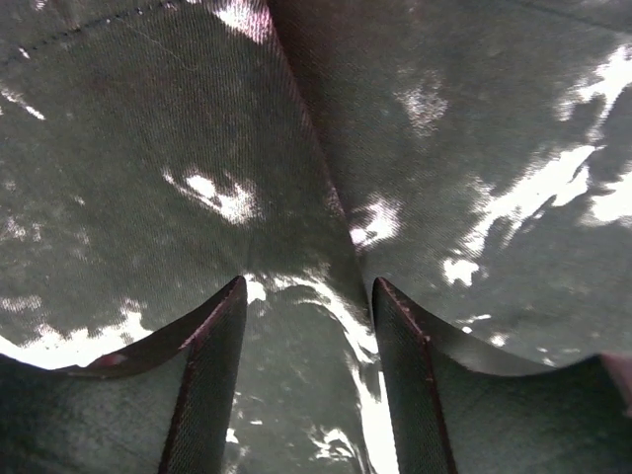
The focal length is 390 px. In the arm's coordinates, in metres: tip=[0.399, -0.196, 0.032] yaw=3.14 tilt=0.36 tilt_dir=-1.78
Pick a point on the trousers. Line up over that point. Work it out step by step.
Trousers: pixel (148, 148)
Where the gripper would land: (306, 271)
Gap right in the image ≈ -0.052 m
Gap up in the image ≈ 0.052 m
Image right, in the arm's axes = (cos(yaw), sin(yaw)) = (cos(3.14), sin(3.14)) = (-1.000, 0.002)
Image up, in the arm's axes = (-sin(yaw), cos(yaw)) = (-0.002, -1.000)
Move = gap right · image right + gap up · image up = -0.052 · (-1.000, 0.002) + 0.052 · (-0.002, -1.000) = (0.052, -0.052) m
Goal = tip + move = (0.399, -0.196) + (0.052, -0.052) = (0.451, -0.248) m
Length of the move = √(0.052² + (-0.052)²) = 0.074 m
Lined up already (within 0.02 m)? 0.074 ≥ 0.02, so no
